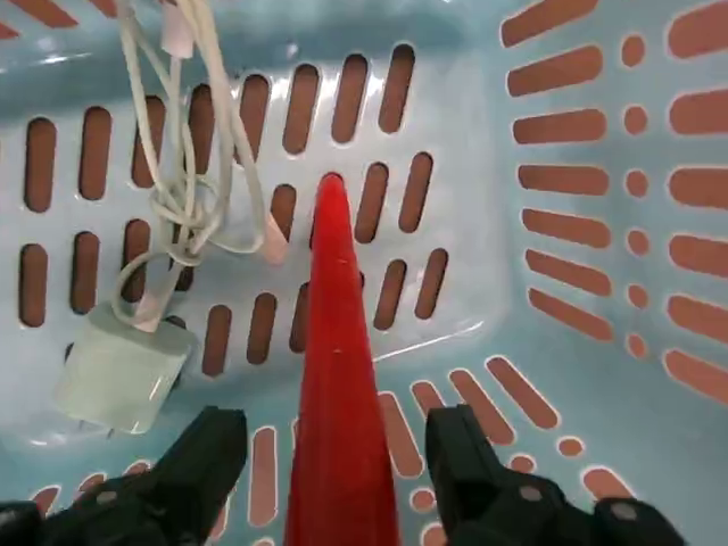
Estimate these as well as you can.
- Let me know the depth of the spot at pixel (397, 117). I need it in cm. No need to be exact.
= 20
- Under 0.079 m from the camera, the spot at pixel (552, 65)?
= no
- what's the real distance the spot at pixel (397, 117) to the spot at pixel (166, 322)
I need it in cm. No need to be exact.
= 14
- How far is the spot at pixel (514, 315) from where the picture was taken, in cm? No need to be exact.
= 22
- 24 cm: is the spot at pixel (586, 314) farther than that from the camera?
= no
